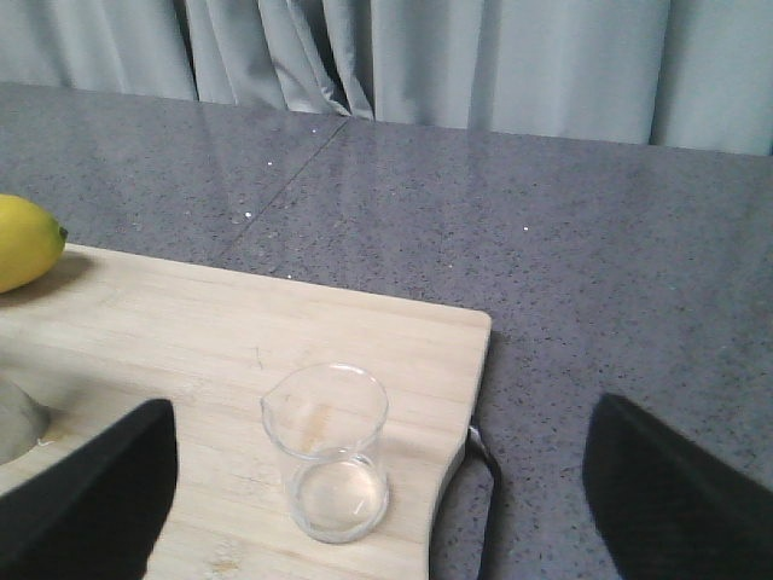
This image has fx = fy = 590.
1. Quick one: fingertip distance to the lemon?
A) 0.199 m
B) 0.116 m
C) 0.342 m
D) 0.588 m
C
